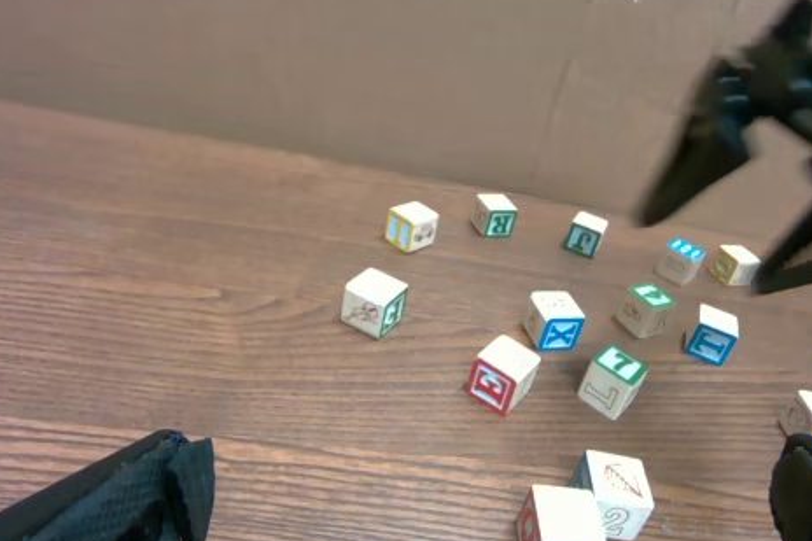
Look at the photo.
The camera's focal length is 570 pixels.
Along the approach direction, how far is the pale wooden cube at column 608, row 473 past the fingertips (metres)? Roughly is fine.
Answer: 0.14 m
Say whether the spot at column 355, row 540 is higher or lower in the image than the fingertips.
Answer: lower
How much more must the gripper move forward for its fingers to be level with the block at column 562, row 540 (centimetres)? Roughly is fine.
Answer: 10 cm
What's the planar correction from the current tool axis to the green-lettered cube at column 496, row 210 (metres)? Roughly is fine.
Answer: right 0.02 m / down 0.11 m
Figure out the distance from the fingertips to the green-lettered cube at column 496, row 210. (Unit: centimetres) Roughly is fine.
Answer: 42 cm
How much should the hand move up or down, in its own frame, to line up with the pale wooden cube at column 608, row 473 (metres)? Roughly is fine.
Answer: down 0.14 m
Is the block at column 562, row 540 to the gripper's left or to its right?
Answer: right
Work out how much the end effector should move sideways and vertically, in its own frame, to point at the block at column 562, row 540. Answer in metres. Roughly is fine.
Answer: right 0.04 m / down 0.14 m
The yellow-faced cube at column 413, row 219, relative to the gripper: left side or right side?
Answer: left
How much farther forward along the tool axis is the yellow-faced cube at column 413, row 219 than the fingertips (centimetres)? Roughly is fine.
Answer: 36 cm
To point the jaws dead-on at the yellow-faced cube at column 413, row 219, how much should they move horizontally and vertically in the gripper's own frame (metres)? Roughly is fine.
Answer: left 0.05 m / down 0.10 m
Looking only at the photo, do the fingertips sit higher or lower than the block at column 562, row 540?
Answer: higher
